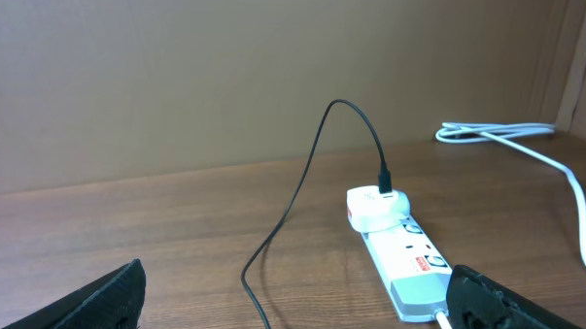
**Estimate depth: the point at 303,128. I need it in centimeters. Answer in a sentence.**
From the viewpoint of this photo, the point at 303,128 is 61.7 cm away.

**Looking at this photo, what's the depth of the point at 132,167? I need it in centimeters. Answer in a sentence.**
The point at 132,167 lies at roughly 63.8 cm from the camera.

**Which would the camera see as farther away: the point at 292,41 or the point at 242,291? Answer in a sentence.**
From the camera's viewpoint, the farther of the point at 292,41 and the point at 242,291 is the point at 292,41.

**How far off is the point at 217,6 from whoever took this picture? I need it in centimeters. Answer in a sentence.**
The photo places the point at 217,6 at a depth of 51.7 cm.

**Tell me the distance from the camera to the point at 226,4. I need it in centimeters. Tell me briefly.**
The depth of the point at 226,4 is 51.6 cm.

